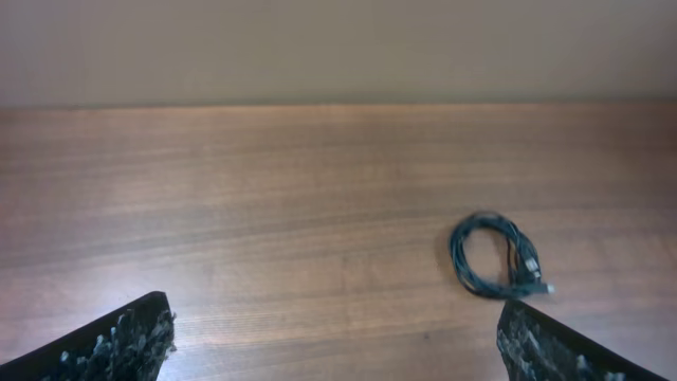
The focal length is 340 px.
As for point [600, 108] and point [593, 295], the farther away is point [600, 108].
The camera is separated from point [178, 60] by 51.3 centimetres.
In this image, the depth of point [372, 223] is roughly 48.1 centimetres.
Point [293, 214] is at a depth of 47.9 centimetres.
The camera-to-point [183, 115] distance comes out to 56.2 centimetres.
